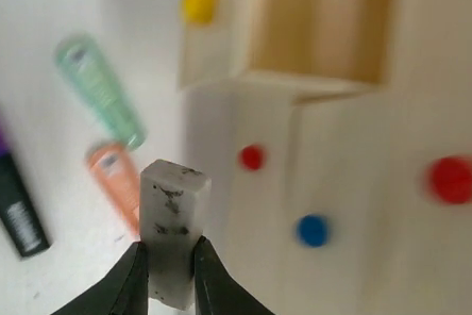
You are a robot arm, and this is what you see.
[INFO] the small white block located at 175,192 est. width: 2cm.
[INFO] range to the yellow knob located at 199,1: 19cm.
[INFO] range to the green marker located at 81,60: 28cm.
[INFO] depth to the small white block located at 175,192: 13cm.
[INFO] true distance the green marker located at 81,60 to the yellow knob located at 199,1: 12cm.
